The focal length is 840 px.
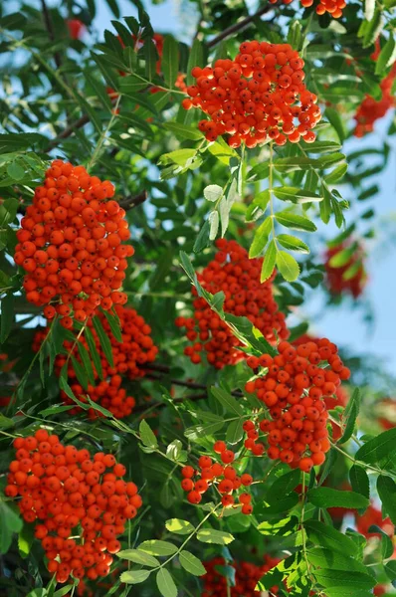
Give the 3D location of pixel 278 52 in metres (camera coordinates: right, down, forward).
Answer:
(0.23, -0.69, 2.35)

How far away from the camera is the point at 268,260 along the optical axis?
2.55 m

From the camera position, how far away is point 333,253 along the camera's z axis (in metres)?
5.59

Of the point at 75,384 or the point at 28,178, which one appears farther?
the point at 75,384

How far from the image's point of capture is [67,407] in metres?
2.22

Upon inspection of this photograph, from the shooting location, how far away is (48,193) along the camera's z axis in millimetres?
2289

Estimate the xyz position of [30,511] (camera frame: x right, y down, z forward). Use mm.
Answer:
(-408, 520, 2037)

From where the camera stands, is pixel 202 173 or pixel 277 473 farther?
pixel 202 173

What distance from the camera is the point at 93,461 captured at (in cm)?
243

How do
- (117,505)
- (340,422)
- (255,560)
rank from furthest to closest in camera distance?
(255,560) > (340,422) > (117,505)

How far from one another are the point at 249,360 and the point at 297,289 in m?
1.26

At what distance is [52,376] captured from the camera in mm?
2730

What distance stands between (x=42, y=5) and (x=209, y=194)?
1.76 m

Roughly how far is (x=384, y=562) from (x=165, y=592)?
735mm

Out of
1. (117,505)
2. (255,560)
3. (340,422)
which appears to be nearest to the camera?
(117,505)

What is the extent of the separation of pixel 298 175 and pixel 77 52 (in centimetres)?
144

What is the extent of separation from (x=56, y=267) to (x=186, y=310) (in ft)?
4.32

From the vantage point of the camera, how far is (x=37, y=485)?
203 centimetres

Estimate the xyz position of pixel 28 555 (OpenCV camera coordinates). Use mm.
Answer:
(-478, 724, 2355)

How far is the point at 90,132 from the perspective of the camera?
3705 mm

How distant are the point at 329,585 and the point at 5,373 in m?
1.44

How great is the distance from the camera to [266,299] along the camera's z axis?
2.90 meters

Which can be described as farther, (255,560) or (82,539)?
(255,560)
